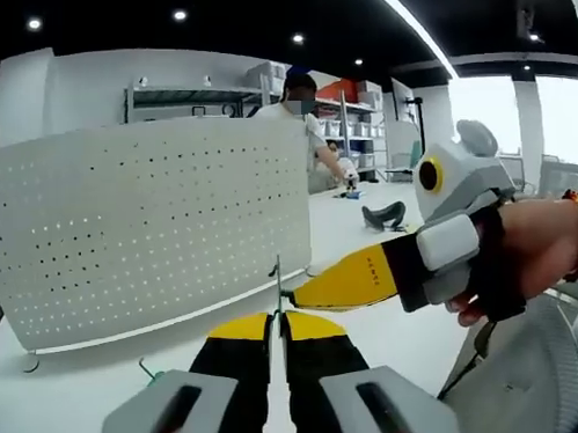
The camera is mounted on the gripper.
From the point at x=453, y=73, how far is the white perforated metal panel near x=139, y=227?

about 5.55m

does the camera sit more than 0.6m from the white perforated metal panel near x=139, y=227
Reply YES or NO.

NO

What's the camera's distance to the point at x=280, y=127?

about 0.51m

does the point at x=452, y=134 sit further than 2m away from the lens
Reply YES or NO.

YES

